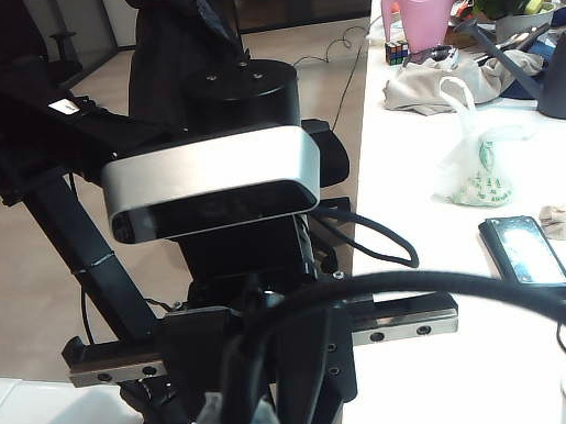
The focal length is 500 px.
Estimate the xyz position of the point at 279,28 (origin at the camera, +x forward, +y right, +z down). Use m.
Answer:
(5.307, -0.035, -1.939)

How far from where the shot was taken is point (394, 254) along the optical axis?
818 mm

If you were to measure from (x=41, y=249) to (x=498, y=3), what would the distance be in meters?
2.23

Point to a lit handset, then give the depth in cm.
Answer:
(528, 252), 73.8 cm

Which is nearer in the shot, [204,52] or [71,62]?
[204,52]

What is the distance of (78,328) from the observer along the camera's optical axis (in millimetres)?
1942

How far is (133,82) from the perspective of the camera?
1696 mm

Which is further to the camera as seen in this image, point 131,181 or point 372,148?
point 372,148

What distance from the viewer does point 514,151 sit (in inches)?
40.80

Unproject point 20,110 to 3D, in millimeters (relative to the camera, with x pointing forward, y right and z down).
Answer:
(431, -225, -87)

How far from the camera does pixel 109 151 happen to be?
36.5cm

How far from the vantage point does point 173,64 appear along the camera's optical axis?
1.54m

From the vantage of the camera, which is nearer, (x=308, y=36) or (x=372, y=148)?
(x=372, y=148)

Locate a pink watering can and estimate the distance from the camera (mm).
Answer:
(424,18), 1511 mm

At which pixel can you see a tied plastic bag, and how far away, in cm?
[479,167], 87.0 cm

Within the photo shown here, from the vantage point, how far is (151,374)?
0.752ft

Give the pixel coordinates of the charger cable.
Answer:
(441,280)

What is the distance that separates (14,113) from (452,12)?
1457mm

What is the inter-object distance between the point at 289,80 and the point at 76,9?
515.9 centimetres

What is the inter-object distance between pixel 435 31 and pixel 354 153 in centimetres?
127.8

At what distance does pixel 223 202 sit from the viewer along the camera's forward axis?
7.02 inches
